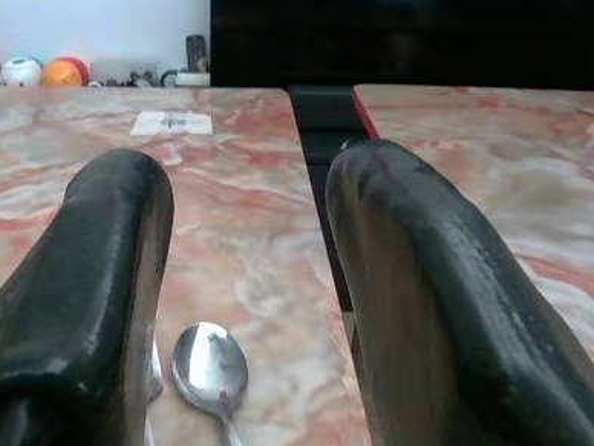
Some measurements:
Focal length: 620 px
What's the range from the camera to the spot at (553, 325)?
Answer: 6.8 centimeters
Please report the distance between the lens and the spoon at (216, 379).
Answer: 32.5 centimeters
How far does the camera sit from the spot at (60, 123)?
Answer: 77.2 centimeters
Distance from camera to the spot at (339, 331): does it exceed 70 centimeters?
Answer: no
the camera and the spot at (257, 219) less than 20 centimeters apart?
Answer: no
